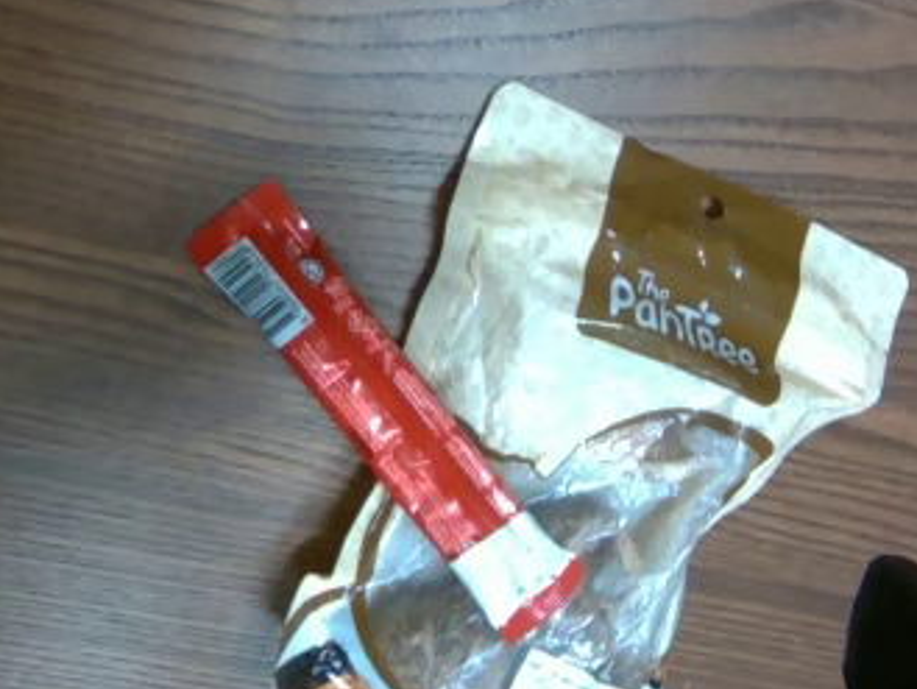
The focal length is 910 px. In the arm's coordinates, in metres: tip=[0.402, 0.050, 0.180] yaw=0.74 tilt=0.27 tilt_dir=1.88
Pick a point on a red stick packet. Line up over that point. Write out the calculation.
Red stick packet: pixel (257, 252)
Where the gripper would land: (280, 274)
Error right in the picture ≈ -0.006 m
Error up in the picture ≈ 0.007 m
Picture right, in the arm's axes = (cos(yaw), sin(yaw)) = (cos(0.74), sin(0.74)) = (0.738, 0.674)
Picture up, in the arm's axes = (-sin(yaw), cos(yaw)) = (-0.674, 0.738)
Move = error right × picture right + error up × picture up = -0.006 × (0.738, 0.674) + 0.007 × (-0.674, 0.738) = (-0.009, 0.001) m
New position = tip + move = (0.402, 0.050) + (-0.009, 0.001) = (0.393, 0.051) m
Length of the move = √((-0.009)² + 0.001²) = 0.009 m
Already lined up (within 0.02 m)? 0.009 < 0.02, so yes
